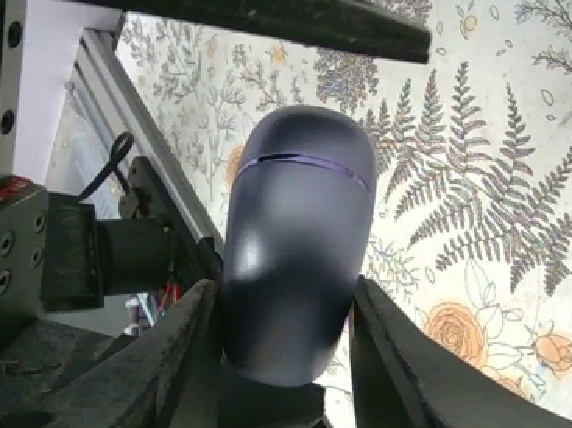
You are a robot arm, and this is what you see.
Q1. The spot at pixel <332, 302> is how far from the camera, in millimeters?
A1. 126 millimeters, roughly.

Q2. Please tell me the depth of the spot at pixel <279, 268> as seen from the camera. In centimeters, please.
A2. It's about 12.0 centimeters away.

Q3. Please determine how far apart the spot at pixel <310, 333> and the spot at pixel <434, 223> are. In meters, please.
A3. They're about 0.235 meters apart.

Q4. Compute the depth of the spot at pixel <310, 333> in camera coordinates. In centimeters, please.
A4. Around 13.0 centimeters.

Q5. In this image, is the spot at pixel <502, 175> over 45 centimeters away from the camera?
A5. no

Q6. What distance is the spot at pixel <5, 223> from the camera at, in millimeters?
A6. Around 153 millimeters.

